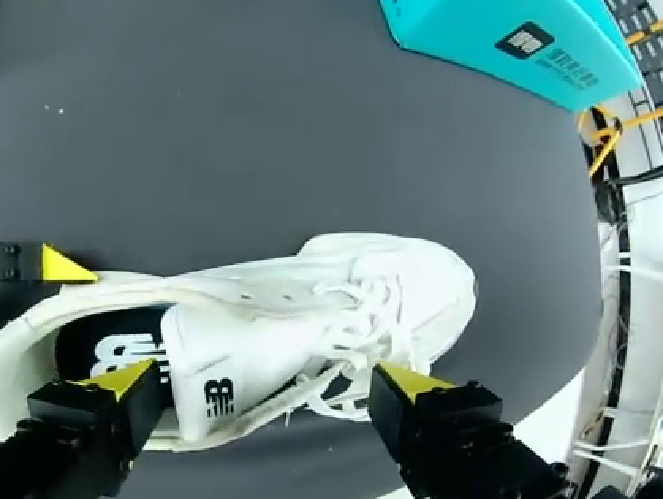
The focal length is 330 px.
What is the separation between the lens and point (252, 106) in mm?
222

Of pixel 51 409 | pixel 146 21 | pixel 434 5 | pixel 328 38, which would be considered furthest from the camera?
pixel 328 38

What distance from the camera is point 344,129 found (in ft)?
0.81

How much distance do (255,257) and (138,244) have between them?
7.8 centimetres

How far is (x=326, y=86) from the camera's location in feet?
0.81

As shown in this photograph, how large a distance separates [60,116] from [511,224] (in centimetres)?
41.5

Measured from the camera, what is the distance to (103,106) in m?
0.18

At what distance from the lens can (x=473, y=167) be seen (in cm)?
30.0

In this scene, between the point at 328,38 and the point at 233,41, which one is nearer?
the point at 233,41

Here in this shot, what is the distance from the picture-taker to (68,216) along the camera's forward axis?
16.8cm

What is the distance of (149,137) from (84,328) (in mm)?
132

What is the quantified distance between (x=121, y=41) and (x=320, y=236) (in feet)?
0.72

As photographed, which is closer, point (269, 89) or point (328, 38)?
point (269, 89)

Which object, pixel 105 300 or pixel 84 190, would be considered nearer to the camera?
pixel 105 300

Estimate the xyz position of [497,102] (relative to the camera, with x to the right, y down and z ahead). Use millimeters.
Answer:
(202, -167, 332)

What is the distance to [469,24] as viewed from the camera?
0.780 feet

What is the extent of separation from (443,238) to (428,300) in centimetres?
9.8

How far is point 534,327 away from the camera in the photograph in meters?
0.33

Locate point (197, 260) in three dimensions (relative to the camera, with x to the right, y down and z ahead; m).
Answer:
(-0.085, 0.007, 0.201)

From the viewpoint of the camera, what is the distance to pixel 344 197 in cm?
24.3

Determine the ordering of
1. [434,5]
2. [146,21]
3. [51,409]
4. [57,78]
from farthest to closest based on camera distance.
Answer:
1. [434,5]
2. [146,21]
3. [57,78]
4. [51,409]

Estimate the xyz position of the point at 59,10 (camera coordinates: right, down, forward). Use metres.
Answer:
(-0.223, -0.215, 0.161)

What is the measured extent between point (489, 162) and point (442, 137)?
0.07m
